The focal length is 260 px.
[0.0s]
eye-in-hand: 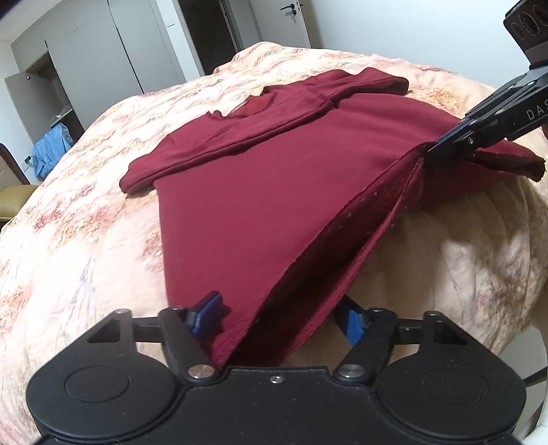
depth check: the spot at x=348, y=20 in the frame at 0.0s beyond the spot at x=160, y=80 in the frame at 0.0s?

No

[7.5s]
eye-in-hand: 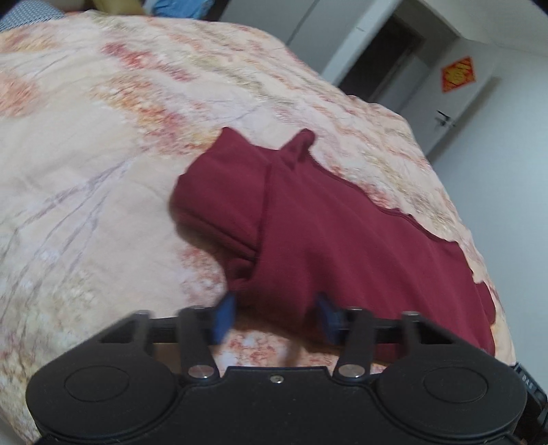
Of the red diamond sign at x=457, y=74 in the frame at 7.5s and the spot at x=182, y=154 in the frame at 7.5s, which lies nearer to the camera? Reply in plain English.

It's the spot at x=182, y=154 in the frame at 7.5s.

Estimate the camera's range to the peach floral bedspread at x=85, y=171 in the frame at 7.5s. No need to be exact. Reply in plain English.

The camera is 16 cm from the peach floral bedspread at x=85, y=171 in the frame at 7.5s.

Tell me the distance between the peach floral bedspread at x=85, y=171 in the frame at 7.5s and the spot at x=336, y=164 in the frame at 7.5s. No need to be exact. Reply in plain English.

About 40 cm apart.

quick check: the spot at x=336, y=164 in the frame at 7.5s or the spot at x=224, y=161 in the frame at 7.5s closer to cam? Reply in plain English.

The spot at x=224, y=161 in the frame at 7.5s, I think.

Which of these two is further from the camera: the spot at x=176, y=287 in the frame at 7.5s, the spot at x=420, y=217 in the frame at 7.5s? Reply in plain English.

The spot at x=420, y=217 in the frame at 7.5s, by depth.

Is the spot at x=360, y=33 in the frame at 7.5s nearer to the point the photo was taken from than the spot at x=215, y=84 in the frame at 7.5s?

No

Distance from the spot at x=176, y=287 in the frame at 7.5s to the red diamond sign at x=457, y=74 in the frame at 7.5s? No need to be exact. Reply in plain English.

Straight line: 295 cm.

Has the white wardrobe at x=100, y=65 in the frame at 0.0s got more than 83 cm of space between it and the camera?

Yes

